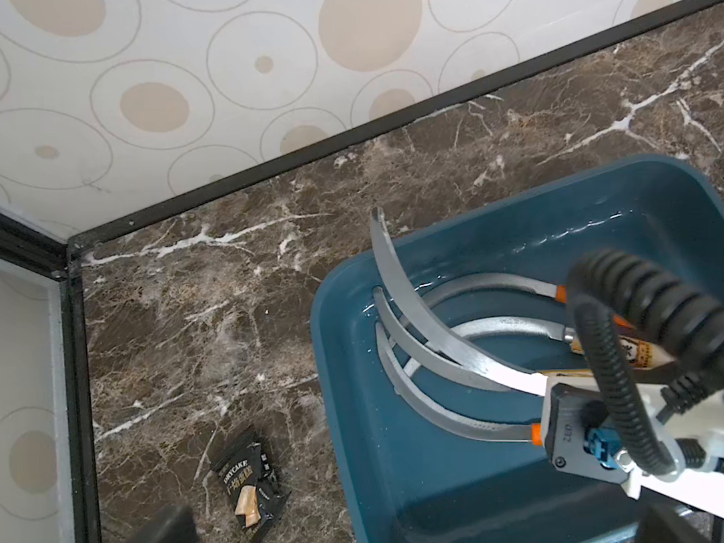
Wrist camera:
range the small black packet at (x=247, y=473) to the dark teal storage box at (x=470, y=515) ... 19.2 centimetres
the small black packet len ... 7.8 centimetres
